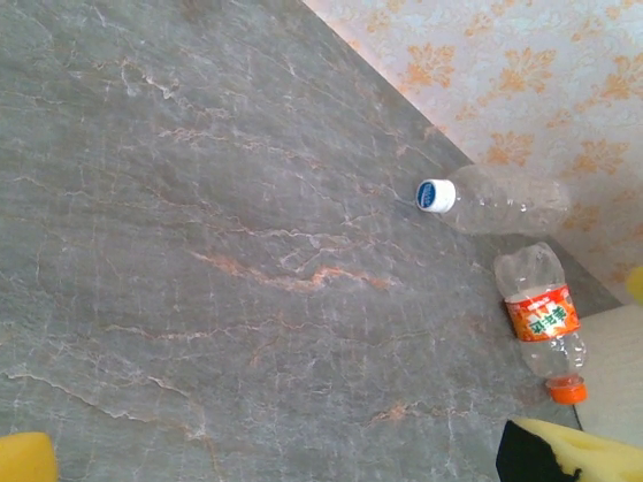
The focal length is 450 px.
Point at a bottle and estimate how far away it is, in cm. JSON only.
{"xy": [529, 275], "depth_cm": 42.3}
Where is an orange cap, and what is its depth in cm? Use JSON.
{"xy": [565, 390], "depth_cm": 43.6}
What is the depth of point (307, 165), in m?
0.360
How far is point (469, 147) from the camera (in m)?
0.531
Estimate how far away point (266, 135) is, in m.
0.343
